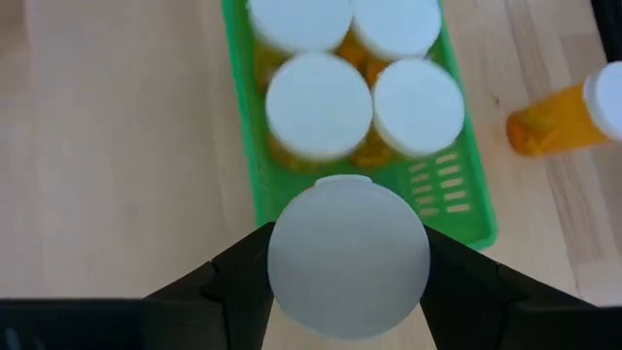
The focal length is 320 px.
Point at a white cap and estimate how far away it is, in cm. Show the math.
Position in the image: (348, 248)
Endpoints: (278, 219), (419, 299)
Span in the image = sqrt((419 - 278)**2 + (299 - 219)**2) = 162 px
True span ~ 4.6 cm
Distance from the camera = focal length * true span / span in the image = 320 * 4.6 / 162 = 9.1 cm
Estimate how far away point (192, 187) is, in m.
0.186
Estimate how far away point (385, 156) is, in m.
0.155
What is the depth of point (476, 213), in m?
0.156
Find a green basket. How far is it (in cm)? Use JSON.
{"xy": [437, 181], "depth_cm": 17.7}
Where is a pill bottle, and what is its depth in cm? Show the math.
Position in the image: (418, 97)
Endpoints: (401, 159), (431, 62)
Span in the image = sqrt((431 - 401)**2 + (159 - 62)**2) = 102 px
True span ~ 4.8 cm
Distance from the camera = focal length * true span / span in the image = 320 * 4.8 / 102 = 15.1 cm
